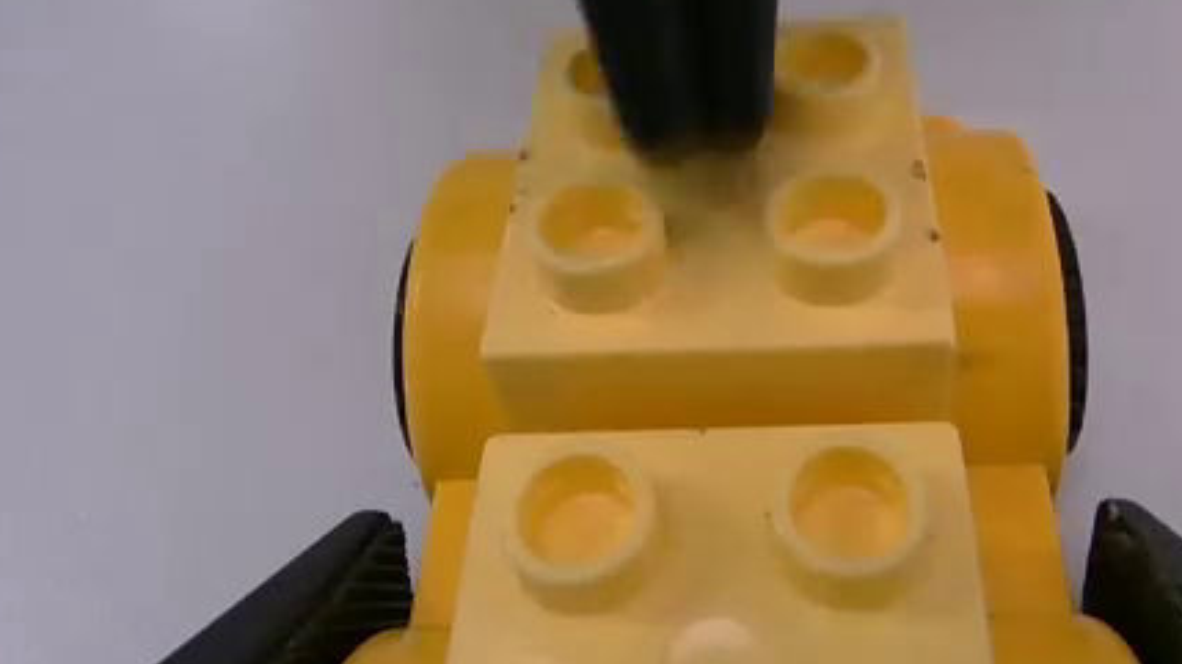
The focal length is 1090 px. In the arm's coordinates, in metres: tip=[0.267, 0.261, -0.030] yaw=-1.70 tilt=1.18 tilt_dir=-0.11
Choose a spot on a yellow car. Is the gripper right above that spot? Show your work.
Yellow car: at (717, 356)
Spot straight below the gripper: (741, 568)
Offset right in the picture ~ 0.001 m
Offset up in the picture ~ 0.001 m
Picture right, in the arm's axes = (cos(yaw), sin(yaw)) = (cos(-1.70), sin(-1.70)) = (-0.129, -0.992)
Picture up, in the arm's axes = (-sin(yaw), cos(yaw)) = (0.992, -0.129)
Move = offset right * picture right + offset up * picture up = 0.001 * (-0.129, -0.992) + 0.001 * (0.992, -0.129) = (0.001, -0.001) m
Goal = tip + move = (0.267, 0.261) + (0.001, -0.001) = (0.268, 0.260) m
Length of the move = sqrt(0.001**2 + (-0.001)**2) = 0.001 m
Lined up (within 0.02 m)? 0.001 < 0.02, so yes
